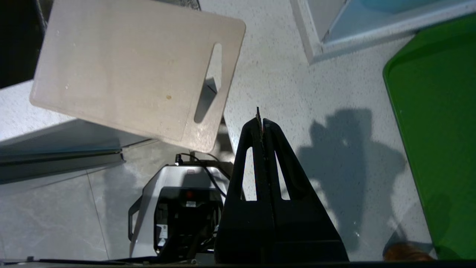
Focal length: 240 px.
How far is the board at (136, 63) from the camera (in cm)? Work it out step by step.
True size ≈ 37.7 cm
Endpoints: (44, 38), (229, 88)
Apparent size = √((229 − 44)² + (88 − 38)²) = 192 px
Depth = focal length × true size / apparent size = 240 × 37.7 / 192 = 47.1 cm
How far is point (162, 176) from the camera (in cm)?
111.2
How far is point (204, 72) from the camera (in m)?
0.437
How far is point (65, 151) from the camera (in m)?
0.933
